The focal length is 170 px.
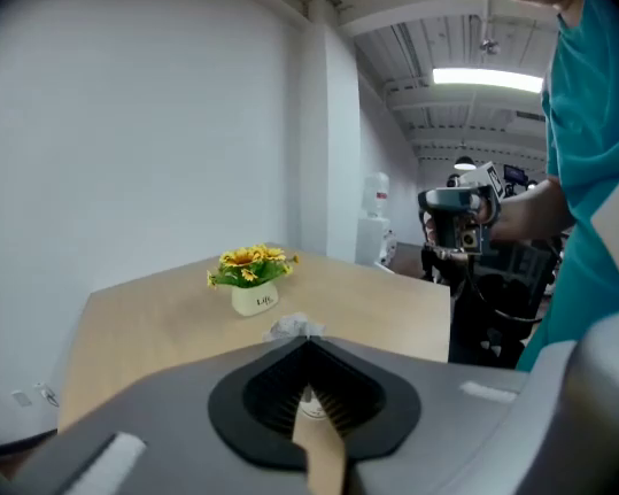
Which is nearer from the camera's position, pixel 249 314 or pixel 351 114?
pixel 249 314

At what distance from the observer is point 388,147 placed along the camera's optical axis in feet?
8.828

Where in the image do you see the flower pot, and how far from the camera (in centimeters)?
(255, 280), 40.2 centimeters

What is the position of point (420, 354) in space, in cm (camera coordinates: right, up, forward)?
(22.5, -21.0, 28.0)

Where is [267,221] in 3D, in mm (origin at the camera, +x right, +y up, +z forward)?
(-274, 173, 1092)

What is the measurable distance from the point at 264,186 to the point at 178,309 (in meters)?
0.837

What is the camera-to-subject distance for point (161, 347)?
0.882 feet

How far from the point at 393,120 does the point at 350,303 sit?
3.777m

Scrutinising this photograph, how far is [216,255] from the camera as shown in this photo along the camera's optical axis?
85.9 centimetres

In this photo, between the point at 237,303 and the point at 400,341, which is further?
the point at 237,303

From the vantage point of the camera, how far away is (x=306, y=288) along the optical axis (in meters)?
0.551

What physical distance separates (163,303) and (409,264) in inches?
137.77

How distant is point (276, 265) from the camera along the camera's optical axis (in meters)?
0.458

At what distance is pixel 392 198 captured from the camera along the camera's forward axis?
3.254 metres

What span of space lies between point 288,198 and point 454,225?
3.515ft

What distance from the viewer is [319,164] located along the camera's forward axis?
1.123m

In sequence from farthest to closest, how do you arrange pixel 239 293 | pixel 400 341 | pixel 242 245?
pixel 242 245
pixel 239 293
pixel 400 341

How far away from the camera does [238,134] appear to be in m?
0.805
